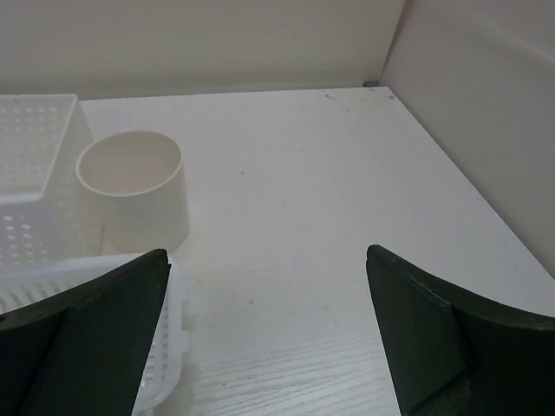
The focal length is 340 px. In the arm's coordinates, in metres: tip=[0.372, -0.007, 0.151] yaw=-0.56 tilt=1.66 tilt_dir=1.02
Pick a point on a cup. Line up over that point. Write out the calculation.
Cup: pixel (130, 172)
Where the gripper would land: (259, 369)
Gap right in the image ≈ -0.117 m
Gap up in the image ≈ 0.139 m
Image right, in the arm's axes = (cos(yaw), sin(yaw)) = (cos(-0.56), sin(-0.56)) = (0.847, -0.531)
Image up, in the arm's axes = (-sin(yaw), cos(yaw)) = (0.531, 0.847)
Move = gap right * image right + gap up * image up = -0.117 * (0.847, -0.531) + 0.139 * (0.531, 0.847) = (-0.025, 0.180) m
Goal = tip + move = (0.372, -0.007) + (-0.025, 0.180) = (0.347, 0.173) m
Length of the move = sqrt((-0.025)^2 + 0.180^2) = 0.182 m
Lined up to begin with (within 0.02 m)? 0.182 >= 0.02, so no
